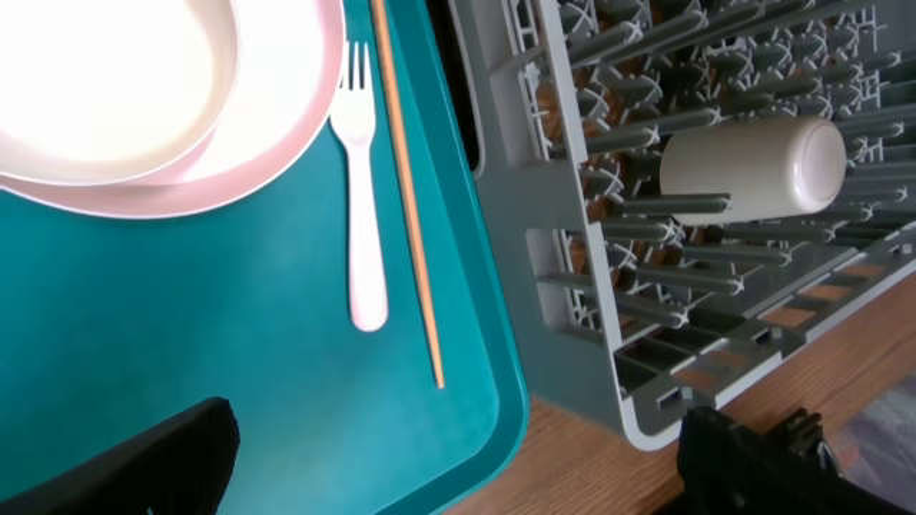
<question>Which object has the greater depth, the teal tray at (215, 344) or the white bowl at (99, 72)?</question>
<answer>That would be the teal tray.</answer>
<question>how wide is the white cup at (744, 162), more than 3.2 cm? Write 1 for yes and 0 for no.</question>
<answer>1</answer>
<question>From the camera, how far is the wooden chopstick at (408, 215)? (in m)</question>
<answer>It's roughly 0.281 m from the lens.</answer>
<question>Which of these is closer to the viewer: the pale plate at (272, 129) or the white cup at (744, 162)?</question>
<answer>The pale plate is closer.</answer>
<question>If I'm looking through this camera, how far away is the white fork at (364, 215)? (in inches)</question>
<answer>Estimated at 10.3 in.</answer>
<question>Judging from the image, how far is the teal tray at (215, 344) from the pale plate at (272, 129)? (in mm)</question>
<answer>My estimate is 116 mm.</answer>
